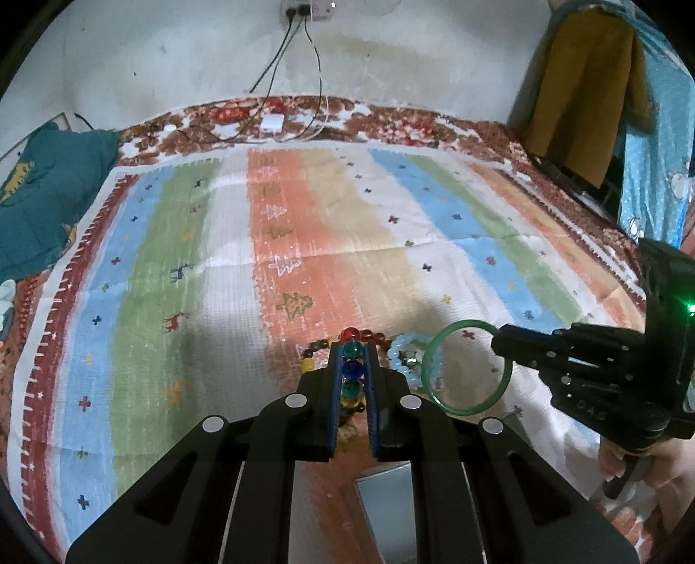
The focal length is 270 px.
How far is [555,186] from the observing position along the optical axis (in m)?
0.838

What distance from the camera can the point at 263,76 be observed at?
0.679 metres

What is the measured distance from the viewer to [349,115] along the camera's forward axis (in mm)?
772

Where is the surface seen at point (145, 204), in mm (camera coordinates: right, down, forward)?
(-396, -157, 382)

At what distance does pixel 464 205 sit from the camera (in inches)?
20.85

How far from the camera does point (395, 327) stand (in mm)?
295

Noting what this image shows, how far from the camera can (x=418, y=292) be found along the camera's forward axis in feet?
1.103

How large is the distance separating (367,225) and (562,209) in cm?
82.7

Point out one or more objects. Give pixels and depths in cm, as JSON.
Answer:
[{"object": "striped woven bedspread", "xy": [226, 243], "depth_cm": 34.3}]

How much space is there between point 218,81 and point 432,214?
33.67 inches

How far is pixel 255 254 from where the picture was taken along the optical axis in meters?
0.338

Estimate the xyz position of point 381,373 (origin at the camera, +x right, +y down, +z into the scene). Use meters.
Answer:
(0.011, 0.032, 0.095)

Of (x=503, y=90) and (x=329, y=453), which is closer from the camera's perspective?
(x=329, y=453)

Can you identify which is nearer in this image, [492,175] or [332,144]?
[332,144]

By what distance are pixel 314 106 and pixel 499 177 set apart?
68.4 cm

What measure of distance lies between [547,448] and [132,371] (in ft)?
1.473

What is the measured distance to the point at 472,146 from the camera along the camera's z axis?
0.870 m

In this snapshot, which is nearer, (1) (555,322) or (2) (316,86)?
(1) (555,322)
